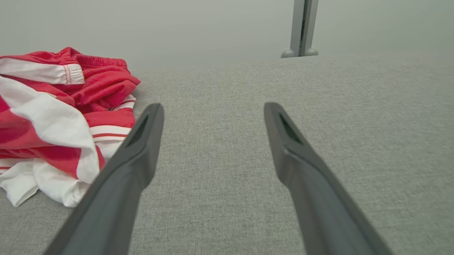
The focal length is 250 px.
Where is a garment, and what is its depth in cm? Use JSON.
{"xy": [32, 130], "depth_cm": 20.0}
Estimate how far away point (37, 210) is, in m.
0.209
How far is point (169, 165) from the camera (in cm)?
23.7
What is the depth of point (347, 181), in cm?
20.7
